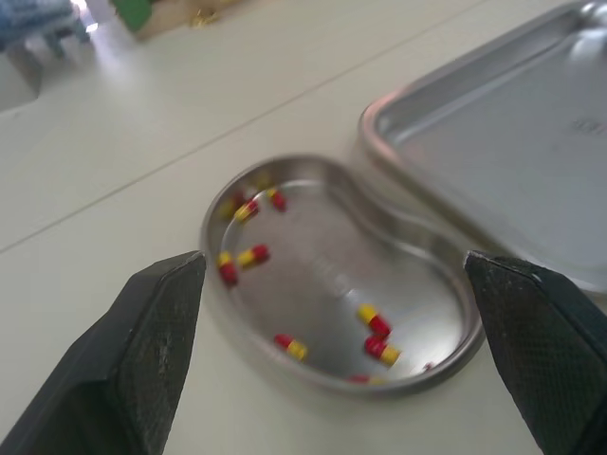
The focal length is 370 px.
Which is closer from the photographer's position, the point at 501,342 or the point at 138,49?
the point at 501,342

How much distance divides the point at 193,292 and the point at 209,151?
0.27 m

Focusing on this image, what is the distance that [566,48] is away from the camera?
0.37 meters

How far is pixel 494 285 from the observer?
0.288 ft

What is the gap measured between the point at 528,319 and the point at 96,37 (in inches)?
29.71

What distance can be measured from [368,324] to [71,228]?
9.90 inches

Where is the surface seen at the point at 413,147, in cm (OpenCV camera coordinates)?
(8.6, -6.5, 30.2)

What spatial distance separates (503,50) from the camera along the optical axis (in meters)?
0.36

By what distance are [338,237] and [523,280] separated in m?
0.17

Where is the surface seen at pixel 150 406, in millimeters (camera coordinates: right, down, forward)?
(-27, 31, 64)

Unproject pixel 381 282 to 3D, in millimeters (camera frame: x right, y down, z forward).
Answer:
(45, 32, 223)

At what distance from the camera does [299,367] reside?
0.19 meters

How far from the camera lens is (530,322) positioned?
7.4 centimetres

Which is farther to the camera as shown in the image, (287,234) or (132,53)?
(132,53)

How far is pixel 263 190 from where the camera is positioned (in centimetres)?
28.4

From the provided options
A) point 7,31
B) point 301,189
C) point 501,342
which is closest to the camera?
point 501,342

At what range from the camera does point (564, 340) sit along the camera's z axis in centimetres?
6.4

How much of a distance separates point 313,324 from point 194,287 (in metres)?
0.13

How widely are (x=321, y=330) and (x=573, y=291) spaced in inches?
6.00

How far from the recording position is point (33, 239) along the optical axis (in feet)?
0.99

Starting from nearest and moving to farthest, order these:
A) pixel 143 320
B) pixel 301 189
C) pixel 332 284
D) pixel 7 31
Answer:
pixel 143 320
pixel 332 284
pixel 301 189
pixel 7 31

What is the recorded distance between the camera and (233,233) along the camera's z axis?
0.27 m

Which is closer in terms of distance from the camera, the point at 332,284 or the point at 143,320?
the point at 143,320
